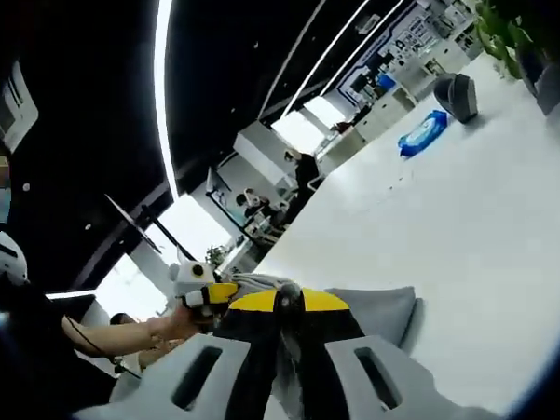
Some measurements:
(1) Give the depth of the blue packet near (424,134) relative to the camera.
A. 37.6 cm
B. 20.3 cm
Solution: A.
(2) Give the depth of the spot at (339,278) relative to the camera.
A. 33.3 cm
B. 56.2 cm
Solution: A.
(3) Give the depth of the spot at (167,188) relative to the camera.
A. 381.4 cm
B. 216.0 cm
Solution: A.
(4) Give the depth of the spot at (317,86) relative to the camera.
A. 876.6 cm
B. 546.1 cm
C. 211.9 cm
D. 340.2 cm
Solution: B.
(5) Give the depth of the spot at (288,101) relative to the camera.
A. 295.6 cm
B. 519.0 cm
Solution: B.
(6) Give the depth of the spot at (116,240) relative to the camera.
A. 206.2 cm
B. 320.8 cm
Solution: B.
